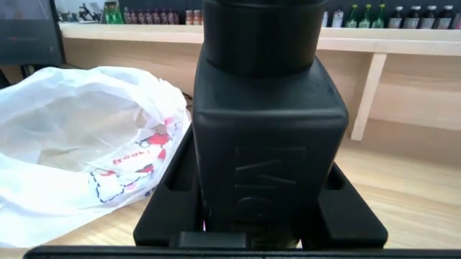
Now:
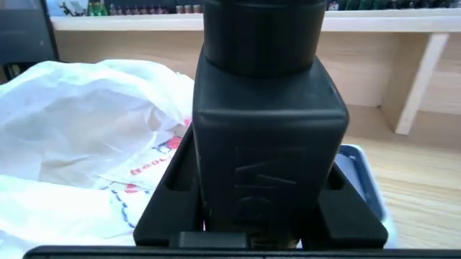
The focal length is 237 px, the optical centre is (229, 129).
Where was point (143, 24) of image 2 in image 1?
[136, 35]
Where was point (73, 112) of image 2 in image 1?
[70, 109]
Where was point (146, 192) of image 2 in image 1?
[117, 176]
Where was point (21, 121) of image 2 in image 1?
[26, 116]
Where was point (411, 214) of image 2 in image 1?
hidden
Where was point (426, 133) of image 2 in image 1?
[379, 140]
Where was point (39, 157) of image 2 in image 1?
[39, 146]
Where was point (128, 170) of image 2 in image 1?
[111, 160]
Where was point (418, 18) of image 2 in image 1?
[361, 39]
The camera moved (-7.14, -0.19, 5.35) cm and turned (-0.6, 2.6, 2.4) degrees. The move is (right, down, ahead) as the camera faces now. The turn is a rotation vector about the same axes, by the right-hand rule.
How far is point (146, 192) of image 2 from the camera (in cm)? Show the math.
In image 1: (117, 176)
Lens distortion: small
Corrected for the turn = (117, 176) rotated by (0.6, -2.6, -2.4) degrees = (106, 179)
Disparity in x = 106 - 146 = -40 px
Pixels from centre = 106 - 229 = -123 px
Depth = (focal length · move right - pixels from centre · move ahead) / disparity = (237 · (-7.14) - (-123) · 5.35) / (-40) = (-1692.18 - (-658.05)) / (-40) = -1034.13 / (-40) = 25.9 cm
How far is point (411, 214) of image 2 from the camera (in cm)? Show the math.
In image 1: hidden, so can't triangulate
Depth by eye ≈ 25.9 cm
